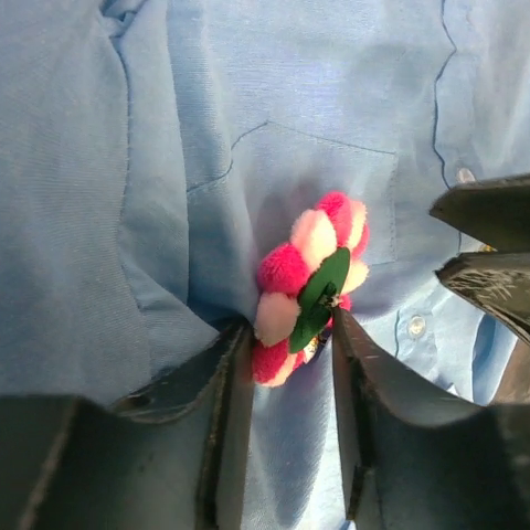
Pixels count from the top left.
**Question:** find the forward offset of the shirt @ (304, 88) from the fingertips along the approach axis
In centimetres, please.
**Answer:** 5.2cm.

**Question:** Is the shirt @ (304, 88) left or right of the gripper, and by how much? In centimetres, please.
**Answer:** 0.4cm right.

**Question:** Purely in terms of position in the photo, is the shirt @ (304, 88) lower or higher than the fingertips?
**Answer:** Higher.

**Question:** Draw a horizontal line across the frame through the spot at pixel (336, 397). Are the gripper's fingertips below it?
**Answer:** No.

